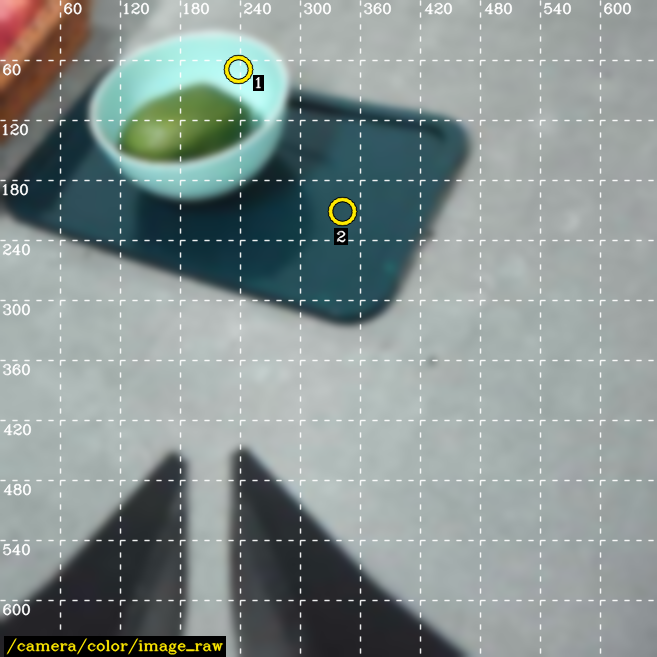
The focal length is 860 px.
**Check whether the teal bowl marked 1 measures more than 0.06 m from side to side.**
yes

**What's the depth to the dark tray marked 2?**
It's about 0.503 m away.

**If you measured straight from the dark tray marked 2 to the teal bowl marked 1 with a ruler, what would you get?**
Approximately 0.115 m.

